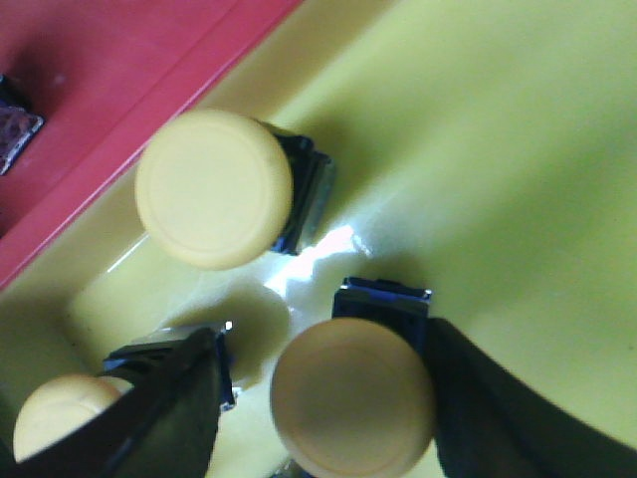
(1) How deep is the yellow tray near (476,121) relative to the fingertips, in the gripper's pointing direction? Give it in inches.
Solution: About 3.1 in, forward only.
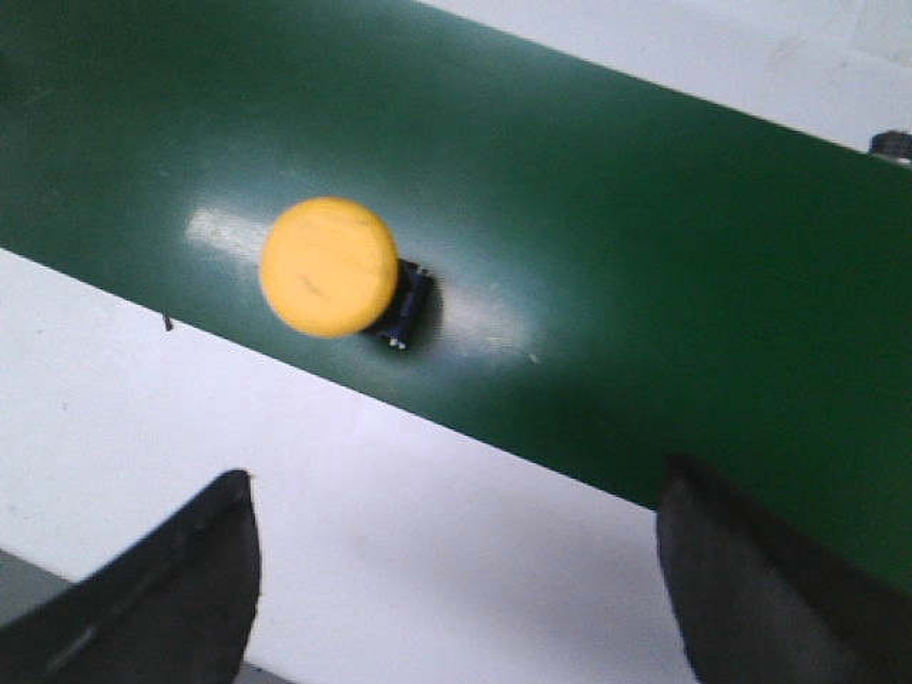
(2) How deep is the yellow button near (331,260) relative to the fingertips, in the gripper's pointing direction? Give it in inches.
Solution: About 3.3 in, forward only.
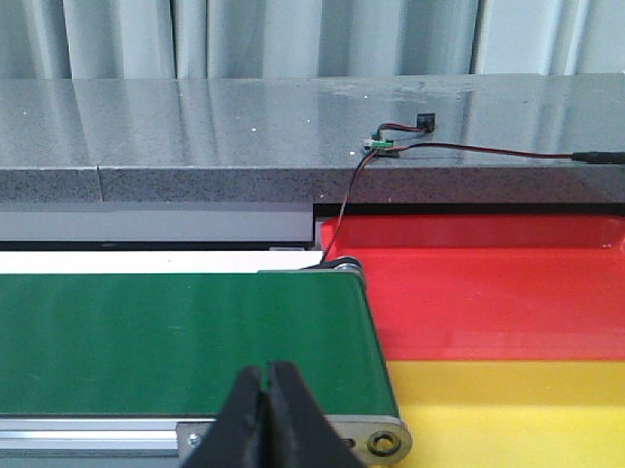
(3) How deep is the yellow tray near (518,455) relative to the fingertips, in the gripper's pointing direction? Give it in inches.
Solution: About 6.8 in, forward only.
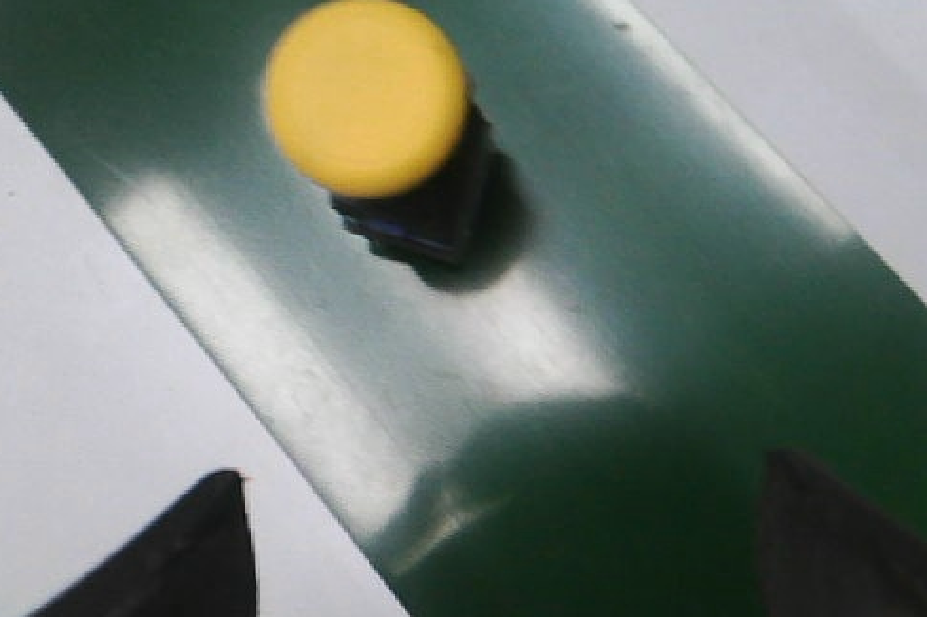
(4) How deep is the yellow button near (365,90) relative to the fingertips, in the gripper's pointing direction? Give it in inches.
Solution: About 3.0 in, forward only.
